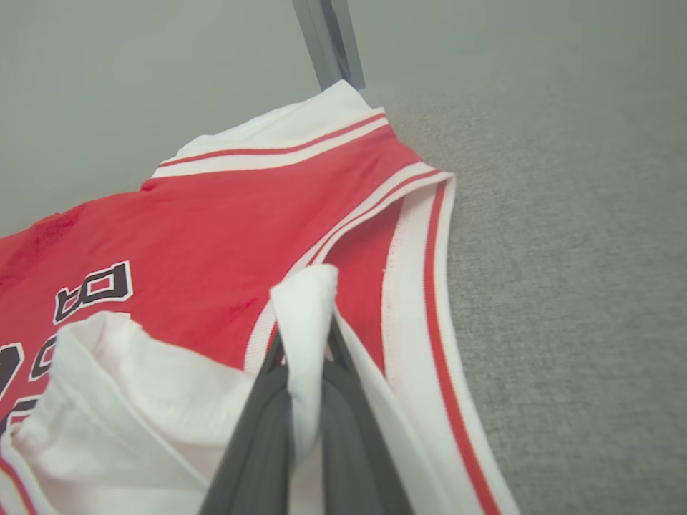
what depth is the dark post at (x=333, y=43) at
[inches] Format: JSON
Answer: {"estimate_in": 21.1}
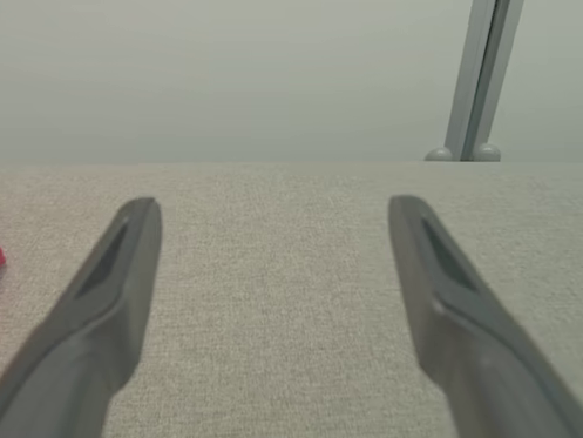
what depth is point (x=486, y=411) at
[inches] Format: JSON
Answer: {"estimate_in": 2.8}
